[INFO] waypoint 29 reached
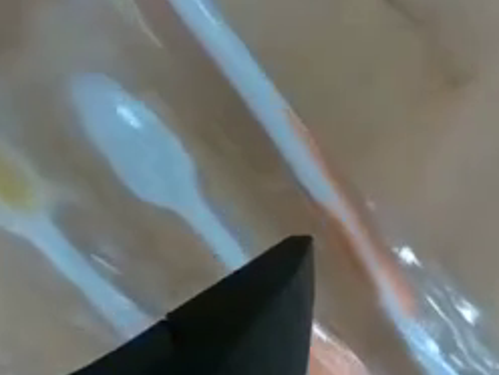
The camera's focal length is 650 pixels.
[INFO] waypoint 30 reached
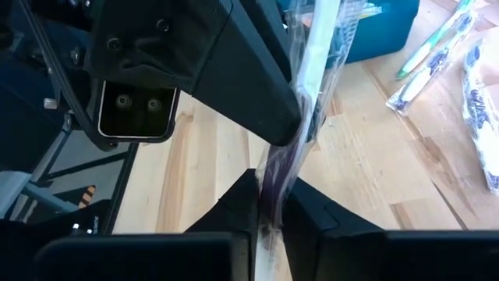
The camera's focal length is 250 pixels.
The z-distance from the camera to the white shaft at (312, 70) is 7.2 cm.
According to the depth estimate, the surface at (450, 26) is 35.6 cm from the camera.
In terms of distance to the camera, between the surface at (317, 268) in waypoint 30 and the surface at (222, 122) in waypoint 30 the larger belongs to the surface at (222, 122) in waypoint 30.
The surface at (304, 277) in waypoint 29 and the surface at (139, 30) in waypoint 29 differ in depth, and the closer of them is the surface at (304, 277) in waypoint 29.
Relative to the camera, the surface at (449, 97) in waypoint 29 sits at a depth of 16.1 cm.
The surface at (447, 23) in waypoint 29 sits 15.8 cm from the camera.
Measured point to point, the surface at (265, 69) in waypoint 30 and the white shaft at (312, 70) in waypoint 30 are 1.3 cm apart.
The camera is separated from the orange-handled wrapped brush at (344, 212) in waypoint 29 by 16.2 cm.
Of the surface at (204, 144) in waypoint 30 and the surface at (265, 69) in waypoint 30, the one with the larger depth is the surface at (204, 144) in waypoint 30.
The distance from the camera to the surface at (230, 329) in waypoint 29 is 7.5 cm.
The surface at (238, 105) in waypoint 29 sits 15.7 cm from the camera.
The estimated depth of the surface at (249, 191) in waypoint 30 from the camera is 8.2 cm.
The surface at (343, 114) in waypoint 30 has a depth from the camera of 31.9 cm.
